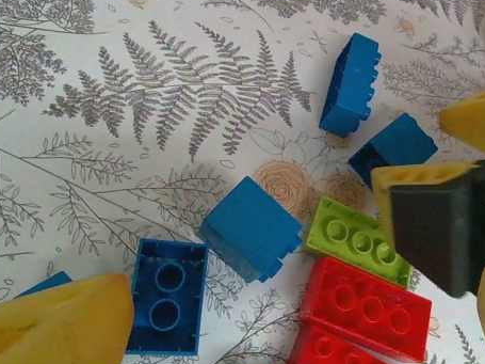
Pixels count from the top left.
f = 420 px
- the red block located at (x=365, y=309) real-world length: 6.7cm
- the blue brick located at (x=168, y=282) vs the lime green brick located at (x=346, y=234) farther: the lime green brick
- Distance (the lime green brick located at (x=346, y=234), the blue brick located at (x=168, y=282)): 9.9cm
- the red block located at (x=365, y=309) breadth: 3.3cm
